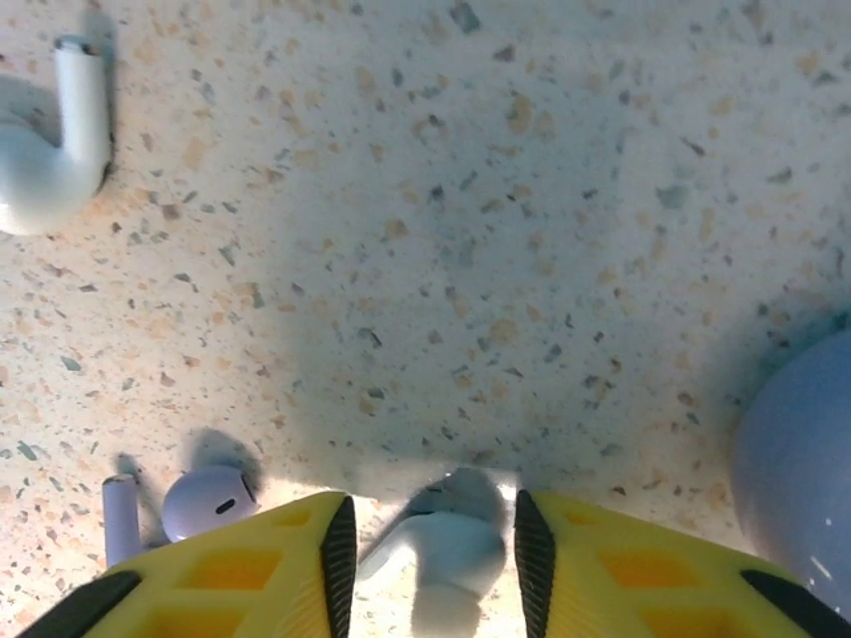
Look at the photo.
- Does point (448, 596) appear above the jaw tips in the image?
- No.
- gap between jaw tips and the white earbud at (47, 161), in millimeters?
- 89mm.
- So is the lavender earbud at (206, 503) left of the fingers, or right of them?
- Left.
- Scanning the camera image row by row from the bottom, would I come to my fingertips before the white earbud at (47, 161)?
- Yes.
